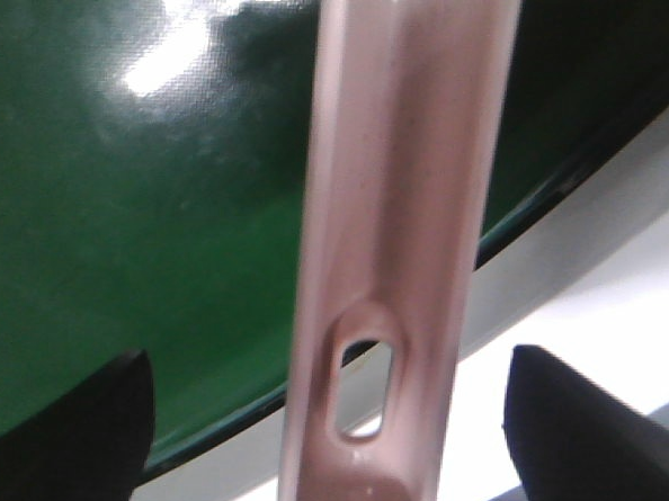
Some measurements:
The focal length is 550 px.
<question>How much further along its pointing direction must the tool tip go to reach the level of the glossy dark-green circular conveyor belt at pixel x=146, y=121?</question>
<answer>Approximately 2.9 in.</answer>
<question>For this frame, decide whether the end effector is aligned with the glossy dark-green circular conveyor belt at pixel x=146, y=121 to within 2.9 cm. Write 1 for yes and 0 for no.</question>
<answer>0</answer>
